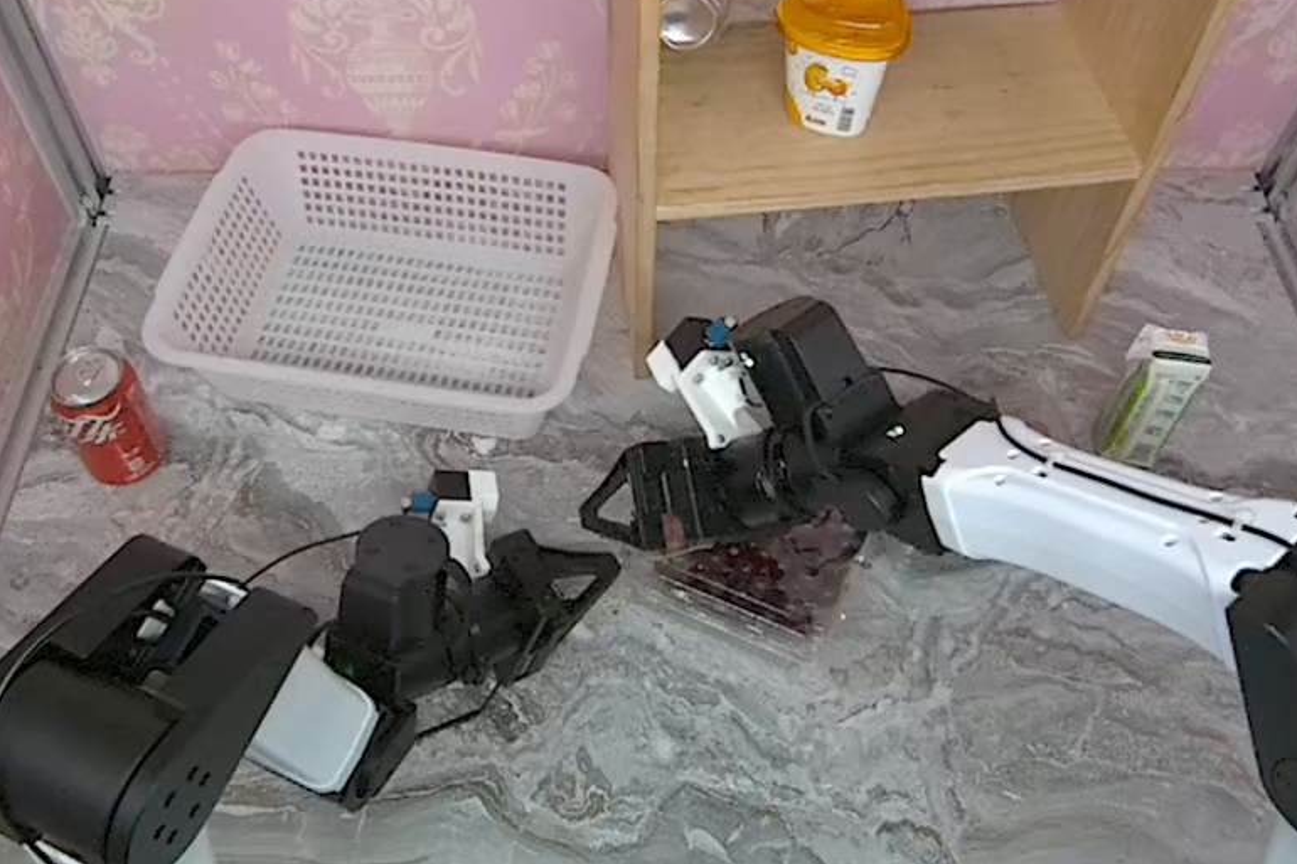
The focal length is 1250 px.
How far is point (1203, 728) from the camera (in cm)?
88.9
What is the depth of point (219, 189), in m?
1.092
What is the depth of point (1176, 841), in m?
0.843
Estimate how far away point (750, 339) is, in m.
0.728
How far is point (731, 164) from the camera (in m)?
0.955
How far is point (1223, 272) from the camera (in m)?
1.164
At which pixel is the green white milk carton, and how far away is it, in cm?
(1166, 368), 92.6 cm
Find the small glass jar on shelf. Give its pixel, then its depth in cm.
(691, 9), 96.4 cm
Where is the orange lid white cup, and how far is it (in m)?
(839, 31), 0.894 m
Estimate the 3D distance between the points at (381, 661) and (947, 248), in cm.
68.1
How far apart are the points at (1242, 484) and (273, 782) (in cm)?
78.4
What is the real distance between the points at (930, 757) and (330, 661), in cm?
42.2
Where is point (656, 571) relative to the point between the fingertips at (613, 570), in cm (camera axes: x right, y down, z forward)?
3.2, 0.9, 3.7
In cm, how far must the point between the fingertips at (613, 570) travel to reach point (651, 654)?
7.4
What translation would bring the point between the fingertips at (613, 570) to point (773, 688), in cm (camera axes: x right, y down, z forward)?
11.6, 8.6, 0.0
